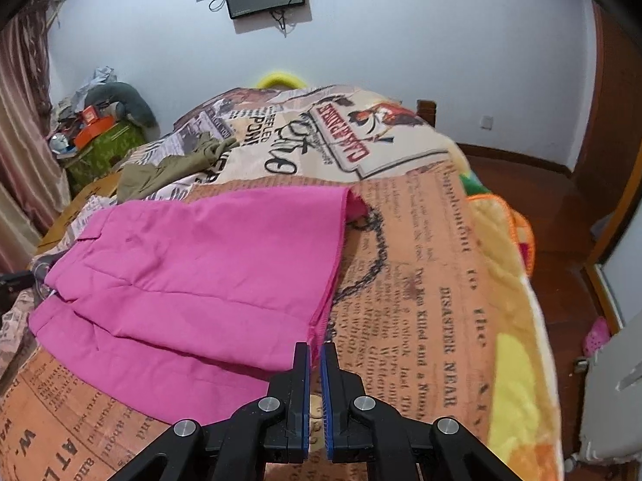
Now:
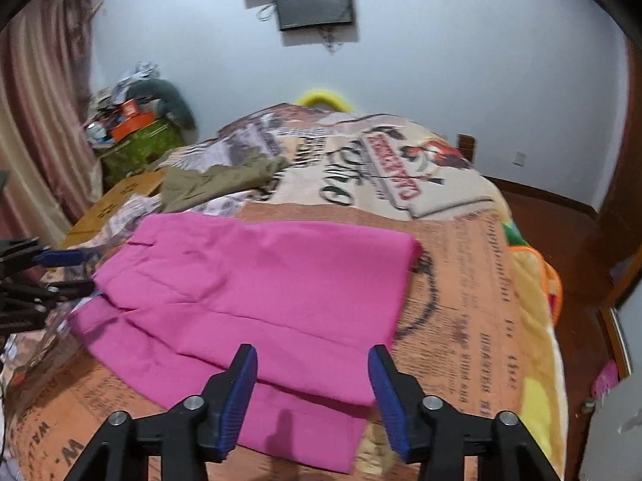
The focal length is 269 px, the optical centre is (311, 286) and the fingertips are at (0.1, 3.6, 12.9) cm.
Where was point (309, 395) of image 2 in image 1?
[234, 365]
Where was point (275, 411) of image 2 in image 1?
[199, 384]
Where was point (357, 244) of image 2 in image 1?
[288, 206]
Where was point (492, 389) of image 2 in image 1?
[457, 348]
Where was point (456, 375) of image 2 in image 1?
[411, 335]
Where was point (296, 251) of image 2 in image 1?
[229, 222]
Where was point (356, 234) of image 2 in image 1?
[290, 195]
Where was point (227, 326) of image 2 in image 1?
[159, 303]
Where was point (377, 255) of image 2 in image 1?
[309, 214]
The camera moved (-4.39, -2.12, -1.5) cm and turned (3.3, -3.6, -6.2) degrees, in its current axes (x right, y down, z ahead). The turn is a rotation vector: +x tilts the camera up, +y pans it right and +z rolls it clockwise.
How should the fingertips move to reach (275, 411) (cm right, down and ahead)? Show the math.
Same point in image 1: (199, 384)
Lens distortion: too large to triangulate
Depth ~ 17.0 cm
Right of the camera ~ -2.4 cm
Down from the camera ~ 8.6 cm
Offset = (right, down, depth) - fingertips = (-2.4, 8.6, 17.0) - (0.1, 3.6, 12.9) = (-2.5, 5.0, 4.1) cm
If I closed now, would that point be between the fingertips? no
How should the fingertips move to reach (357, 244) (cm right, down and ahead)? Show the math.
Same point in image 1: (288, 206)
Lens distortion: small
Without the rotation = (288, 206) rotated by (-3.3, 3.6, 6.2) degrees = (313, 222)
Shift in x = 313 - 357 = -44 px
Pixels from centre = 313 - 311 = 2 px
Depth = (focal length * move right - pixels from centre * move ahead) / shift = (269 * (-4.39) - 2 * (-1.5)) / (-44) = (-1180.91 - (-3)) / (-44) = -1177.91 / (-44) = 26.8 cm
Right of the camera ~ 4.7 cm
Down from the camera ~ -4.3 cm
Offset = (right, down, depth) - fingertips = (4.7, -4.3, 26.8) - (0.1, 3.6, 12.9) = (4.6, -7.9, 13.9) cm
If I closed now, would that point be between the fingertips? no
